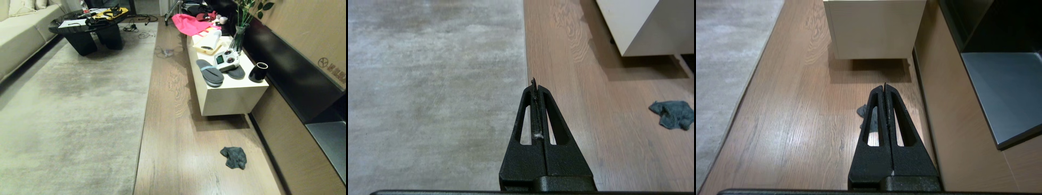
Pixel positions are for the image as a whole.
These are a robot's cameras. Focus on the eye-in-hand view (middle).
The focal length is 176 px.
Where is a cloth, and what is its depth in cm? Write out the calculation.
Pixel: (674, 113)
Edge pixels: (671, 100), (671, 129)
Size in pixels = 129 − 100 = 29 px
Physical size ≈ 13.0 cm
Distance = focal length × physical size / size in pixels = 176 × 13.0 / 29 = 78.9 cm
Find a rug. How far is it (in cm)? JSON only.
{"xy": [429, 94], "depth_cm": 87.8}
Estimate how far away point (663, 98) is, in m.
0.86
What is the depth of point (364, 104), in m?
0.85
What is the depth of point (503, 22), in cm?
116.0
